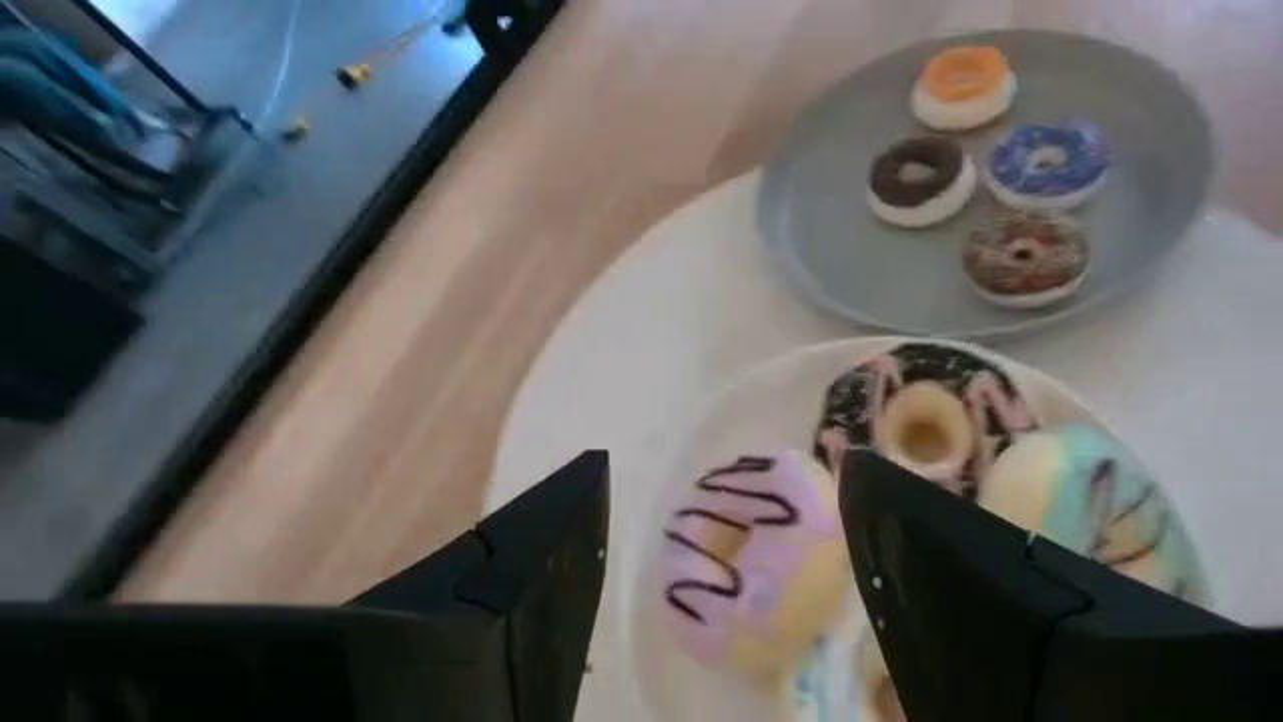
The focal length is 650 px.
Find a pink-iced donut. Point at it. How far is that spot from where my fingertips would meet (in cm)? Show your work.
Where the fingertips would meet: at (707, 481), depth ≈ 11.0 cm
Pink-iced donut: at (754, 572), depth ≈ 20.9 cm
Forward = object depth - fingertip depth = 20.9 - 11.0 = 9.9 cm
Right of the fingertips ≈ 2.5 cm
Down from the fingertips ≈ 4.7 cm
Total distance = sqrt(forward^2 + right^2 + down^2) = sqrt(9.9^2 + 2.5^2 + 4.7^2) = 11.2 cm
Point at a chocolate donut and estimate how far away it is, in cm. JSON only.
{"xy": [1027, 253], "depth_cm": 27.6}
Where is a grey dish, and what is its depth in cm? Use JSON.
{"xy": [875, 269], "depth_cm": 31.8}
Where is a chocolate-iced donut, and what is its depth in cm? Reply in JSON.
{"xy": [925, 171], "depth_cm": 31.6}
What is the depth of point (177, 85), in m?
3.261
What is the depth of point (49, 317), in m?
2.389
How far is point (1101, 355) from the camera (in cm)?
25.9
